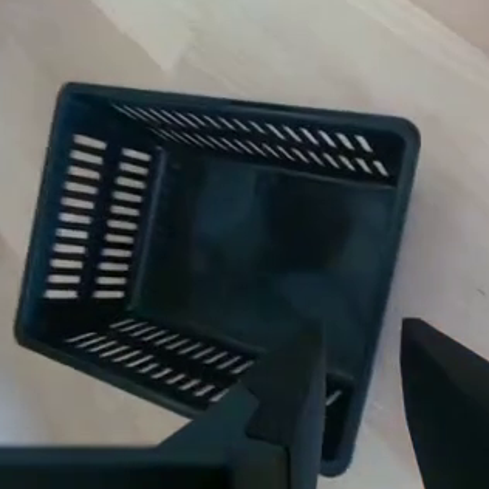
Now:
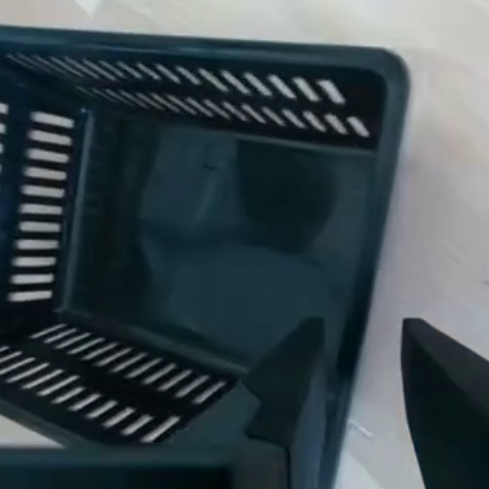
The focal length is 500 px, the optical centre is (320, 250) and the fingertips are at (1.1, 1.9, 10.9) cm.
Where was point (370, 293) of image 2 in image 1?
[386, 298]
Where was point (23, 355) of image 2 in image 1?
[108, 338]
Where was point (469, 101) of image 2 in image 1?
[465, 151]
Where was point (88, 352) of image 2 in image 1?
[157, 339]
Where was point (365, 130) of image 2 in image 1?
[386, 171]
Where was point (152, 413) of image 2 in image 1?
[213, 384]
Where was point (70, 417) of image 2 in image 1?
[153, 382]
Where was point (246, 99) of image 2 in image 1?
[297, 145]
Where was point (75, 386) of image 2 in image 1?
[151, 362]
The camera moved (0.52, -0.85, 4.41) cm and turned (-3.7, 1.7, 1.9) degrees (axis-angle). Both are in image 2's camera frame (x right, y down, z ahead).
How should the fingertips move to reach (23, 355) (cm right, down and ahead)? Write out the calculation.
In image 1: (108, 338)
Lens distortion: small
With the camera's turn undone = (108, 338) rotated by (3.7, -1.7, -1.9) degrees = (95, 313)
Shift in x = 95 - 23 = 72 px
Pixels from centre = 95 - 320 = -225 px
Depth = (focal length × move right - pixels from centre × move ahead) / shift = (500 × 0.52 - (-225) × 4.41) / 72 = (260 - (-992.25)) / 72 = 1252.25 / 72 = 17.4 cm
Right of the camera = (x - centre x) × depth / focal length = (23 - 320) × 17.4 / 500 = -10.3 cm
Down from the camera = (y - centre y) × depth / focal length = (355 - 250) × 17.4 / 500 = 3.7 cm
From the fingertips = (right, down, depth) - fingertips = (-10.3, 3.7, 17.4) - (1.1, 1.9, 10.9) = (-11.4, 1.8, 6.5) cm
If I closed now, would that point be between the fingertips? no
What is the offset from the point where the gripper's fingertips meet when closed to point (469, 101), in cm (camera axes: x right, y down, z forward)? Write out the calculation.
In image 1: (465, 151)
Lens distortion: small
With the camera's turn undone = (465, 151) rotated by (3.7, -1.7, -1.9) degrees = (447, 113)
Shift in x = 447 - 469 = -22 px
Pixels from centre = 447 - 320 = 127 px
Depth = (focal length × move right - pixels from centre × move ahead) / shift = (500 × 0.52 - 127 × 4.41) / (-22) = (260 - 560.07) / (-22) = -300.07 / (-22) = 13.6 cm
Right of the camera = (x - centre x) × depth / focal length = (469 - 320) × 13.6 / 500 = 4.1 cm
Down from the camera = (y - centre y) × depth / focal length = (101 - 250) × 13.6 / 500 = -4.1 cm
From the fingertips = (right, down, depth) - fingertips = (4.1, -4.1, 13.6) - (1.1, 1.9, 10.9) = (3.0, -6.0, 2.7) cm
If I closed now, would that point be between the fingertips? no
